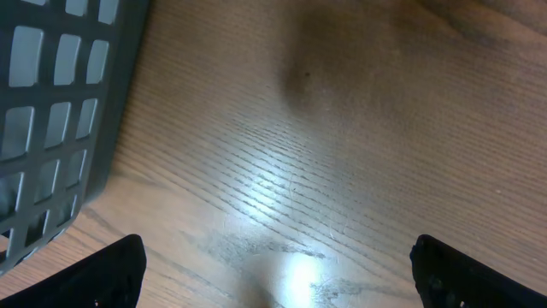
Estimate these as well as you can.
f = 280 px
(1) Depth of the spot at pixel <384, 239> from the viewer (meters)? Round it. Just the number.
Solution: 0.21
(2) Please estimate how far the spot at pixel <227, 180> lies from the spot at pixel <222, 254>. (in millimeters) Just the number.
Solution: 68
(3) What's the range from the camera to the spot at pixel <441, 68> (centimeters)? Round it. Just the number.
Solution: 18
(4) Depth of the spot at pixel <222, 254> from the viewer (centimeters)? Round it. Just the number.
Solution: 24
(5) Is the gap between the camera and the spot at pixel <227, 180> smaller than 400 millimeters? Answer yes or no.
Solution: Yes.
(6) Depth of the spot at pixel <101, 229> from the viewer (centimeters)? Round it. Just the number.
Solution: 26
